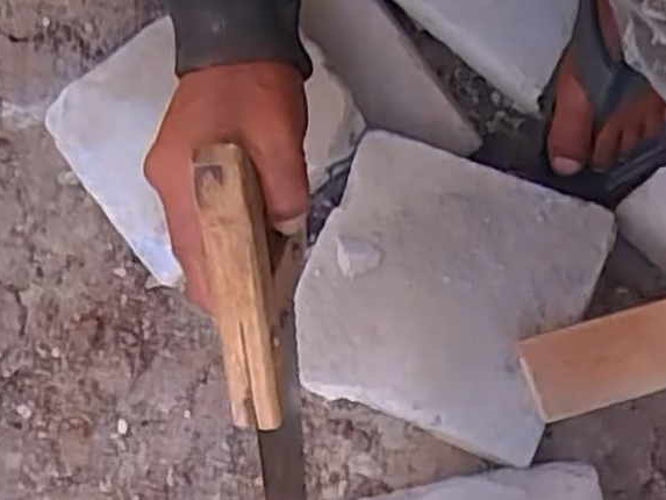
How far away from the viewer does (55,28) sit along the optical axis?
76.4 centimetres

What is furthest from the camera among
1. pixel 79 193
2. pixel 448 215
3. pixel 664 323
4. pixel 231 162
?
pixel 79 193

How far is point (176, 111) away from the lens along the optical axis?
443 millimetres

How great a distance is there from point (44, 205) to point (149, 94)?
161 mm

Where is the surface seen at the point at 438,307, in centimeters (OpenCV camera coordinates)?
(7.5, 4.1, 64.1)

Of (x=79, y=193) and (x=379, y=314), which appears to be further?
(x=79, y=193)

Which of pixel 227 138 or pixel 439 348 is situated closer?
pixel 227 138

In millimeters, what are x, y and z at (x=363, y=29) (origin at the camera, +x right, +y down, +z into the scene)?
(24, -177, 726)

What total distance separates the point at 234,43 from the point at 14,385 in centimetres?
41.8

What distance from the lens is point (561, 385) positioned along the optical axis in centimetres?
58.2

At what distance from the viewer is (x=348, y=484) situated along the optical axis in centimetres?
70.6

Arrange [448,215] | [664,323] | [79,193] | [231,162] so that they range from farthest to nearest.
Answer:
[79,193], [448,215], [664,323], [231,162]

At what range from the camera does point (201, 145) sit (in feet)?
1.370

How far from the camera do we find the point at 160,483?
71.4cm

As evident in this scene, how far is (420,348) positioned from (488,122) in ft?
0.735

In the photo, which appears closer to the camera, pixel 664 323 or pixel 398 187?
pixel 664 323

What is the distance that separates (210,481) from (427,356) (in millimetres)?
211

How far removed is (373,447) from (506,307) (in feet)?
0.531

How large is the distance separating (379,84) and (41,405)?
37.5 centimetres

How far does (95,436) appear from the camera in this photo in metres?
0.723

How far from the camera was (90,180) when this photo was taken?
64.9 cm

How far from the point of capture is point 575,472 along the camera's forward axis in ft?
2.032

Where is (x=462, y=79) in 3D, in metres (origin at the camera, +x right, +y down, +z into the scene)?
(0.110, -0.145, 0.765)
